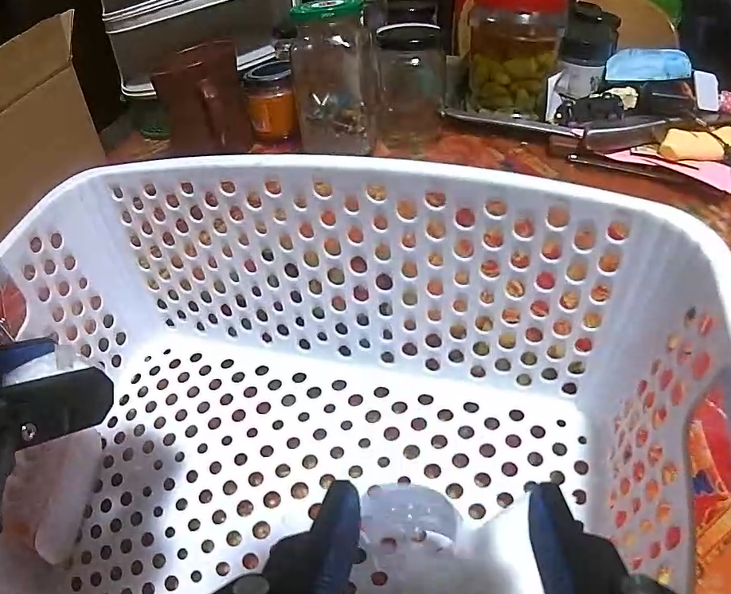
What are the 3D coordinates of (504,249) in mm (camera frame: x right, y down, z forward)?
(54, -19, 186)

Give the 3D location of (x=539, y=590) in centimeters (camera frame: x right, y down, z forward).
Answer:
(6.1, 10.7, 14.7)

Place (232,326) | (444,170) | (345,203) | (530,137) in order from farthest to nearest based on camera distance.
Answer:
(530,137) → (232,326) → (345,203) → (444,170)

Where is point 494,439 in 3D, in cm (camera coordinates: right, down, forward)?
(6.0, 6.7, 21.6)

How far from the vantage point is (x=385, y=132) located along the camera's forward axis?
1.415 ft

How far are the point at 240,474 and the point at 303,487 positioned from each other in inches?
1.26

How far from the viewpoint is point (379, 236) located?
203mm

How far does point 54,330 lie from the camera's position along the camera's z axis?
0.223 m

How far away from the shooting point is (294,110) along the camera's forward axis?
448 millimetres

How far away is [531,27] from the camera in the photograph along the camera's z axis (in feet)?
1.257

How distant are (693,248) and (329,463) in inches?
7.04

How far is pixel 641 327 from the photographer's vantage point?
0.171 metres

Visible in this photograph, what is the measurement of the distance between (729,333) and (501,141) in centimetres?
36.6

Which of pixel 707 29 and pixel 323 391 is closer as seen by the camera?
pixel 323 391

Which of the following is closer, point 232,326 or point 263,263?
point 263,263

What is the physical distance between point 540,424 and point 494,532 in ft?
0.231

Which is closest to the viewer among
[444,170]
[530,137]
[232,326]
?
[444,170]

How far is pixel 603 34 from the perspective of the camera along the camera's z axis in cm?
44.0

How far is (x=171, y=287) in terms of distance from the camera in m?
0.264

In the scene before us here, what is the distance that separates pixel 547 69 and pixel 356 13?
7.40 inches

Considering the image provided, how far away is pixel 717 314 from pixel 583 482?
11.1 cm

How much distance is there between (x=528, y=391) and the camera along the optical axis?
9.01 inches

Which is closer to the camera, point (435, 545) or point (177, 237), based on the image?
point (435, 545)
